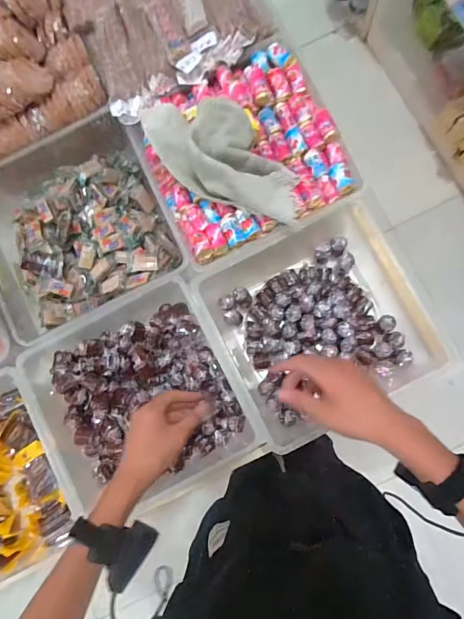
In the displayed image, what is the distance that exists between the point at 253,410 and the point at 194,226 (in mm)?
294

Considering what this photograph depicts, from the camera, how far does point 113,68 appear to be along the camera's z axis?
615 mm

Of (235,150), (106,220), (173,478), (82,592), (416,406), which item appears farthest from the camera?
(416,406)

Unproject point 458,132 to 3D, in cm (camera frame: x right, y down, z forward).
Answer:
(65.5, -50.8, 116.1)

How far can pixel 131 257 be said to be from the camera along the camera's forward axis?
2.168 ft

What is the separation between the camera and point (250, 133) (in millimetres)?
561

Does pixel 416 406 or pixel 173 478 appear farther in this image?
pixel 416 406

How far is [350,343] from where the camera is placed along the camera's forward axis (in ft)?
2.157

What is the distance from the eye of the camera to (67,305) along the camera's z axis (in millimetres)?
678

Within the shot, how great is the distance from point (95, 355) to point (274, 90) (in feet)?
1.616

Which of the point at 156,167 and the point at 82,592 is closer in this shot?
the point at 82,592

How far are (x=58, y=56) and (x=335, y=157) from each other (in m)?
0.442

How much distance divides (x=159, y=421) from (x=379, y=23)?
138.1 centimetres

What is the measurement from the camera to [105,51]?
62.3cm

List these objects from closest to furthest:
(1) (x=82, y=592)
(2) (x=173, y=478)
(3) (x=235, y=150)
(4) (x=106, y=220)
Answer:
(1) (x=82, y=592)
(3) (x=235, y=150)
(2) (x=173, y=478)
(4) (x=106, y=220)

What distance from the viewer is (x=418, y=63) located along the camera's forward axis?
1.253m

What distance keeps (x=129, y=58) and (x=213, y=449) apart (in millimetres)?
615

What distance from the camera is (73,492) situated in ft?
1.876

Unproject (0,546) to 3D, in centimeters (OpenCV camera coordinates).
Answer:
(-37.8, 38.8, 62.2)

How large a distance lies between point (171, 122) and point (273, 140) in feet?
0.520

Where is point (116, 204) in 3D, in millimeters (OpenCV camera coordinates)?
(-200, -180, 701)

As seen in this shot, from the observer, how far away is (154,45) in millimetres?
611
